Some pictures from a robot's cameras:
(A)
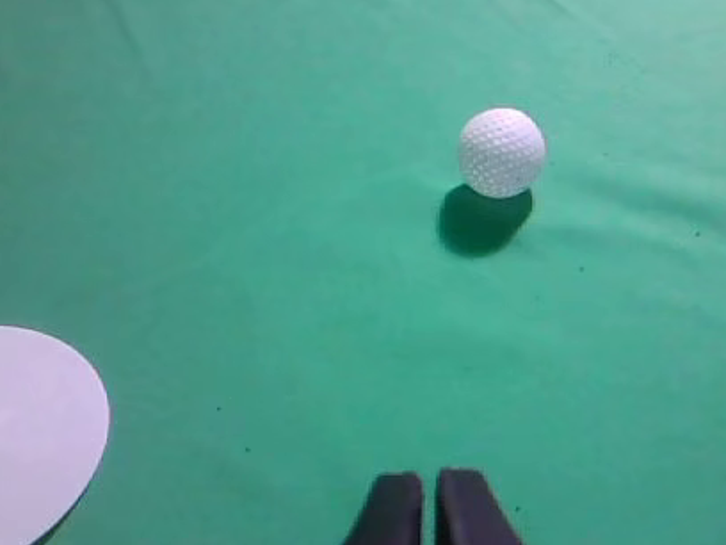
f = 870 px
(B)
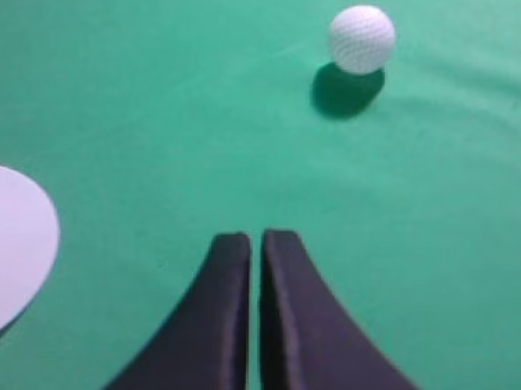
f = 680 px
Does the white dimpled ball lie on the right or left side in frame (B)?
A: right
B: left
A: right
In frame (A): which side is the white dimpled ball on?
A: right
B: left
A: right
